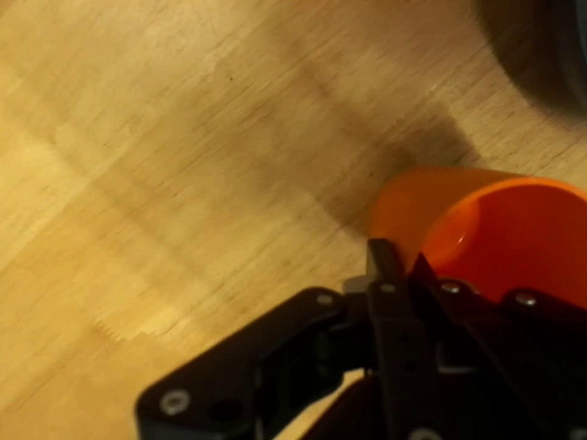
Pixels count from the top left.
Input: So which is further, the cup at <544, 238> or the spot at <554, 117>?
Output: The spot at <554, 117>.
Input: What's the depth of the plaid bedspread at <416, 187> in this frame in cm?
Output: Not in the image.
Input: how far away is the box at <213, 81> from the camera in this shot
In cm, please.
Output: Not visible.
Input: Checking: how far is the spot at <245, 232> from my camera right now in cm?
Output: About 24.4 cm.
